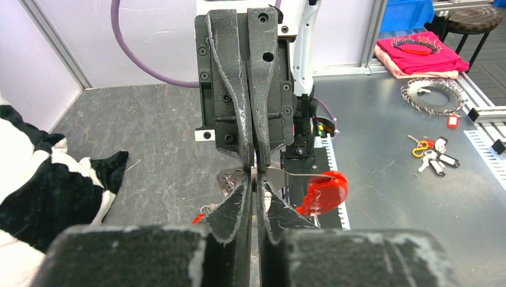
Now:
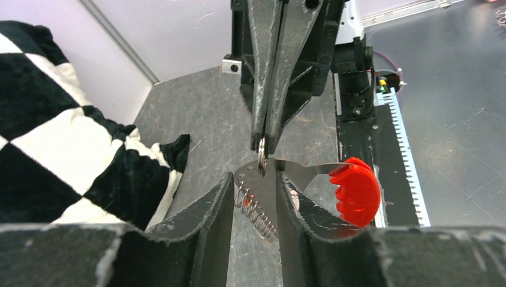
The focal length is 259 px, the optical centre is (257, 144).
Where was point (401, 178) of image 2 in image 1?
[335, 214]
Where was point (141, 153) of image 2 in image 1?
[71, 169]
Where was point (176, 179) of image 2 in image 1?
[109, 200]
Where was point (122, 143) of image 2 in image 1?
[48, 155]
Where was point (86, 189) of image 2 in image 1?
out of view
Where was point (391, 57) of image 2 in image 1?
[328, 107]
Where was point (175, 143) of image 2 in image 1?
[110, 159]
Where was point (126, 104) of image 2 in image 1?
[45, 105]
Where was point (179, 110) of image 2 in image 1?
[116, 124]
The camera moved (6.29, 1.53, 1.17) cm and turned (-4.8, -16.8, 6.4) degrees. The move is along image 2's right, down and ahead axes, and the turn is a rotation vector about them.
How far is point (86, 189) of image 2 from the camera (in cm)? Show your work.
Match in image 1: out of view, so can't triangulate
Estimated depth ≈ 49.9 cm
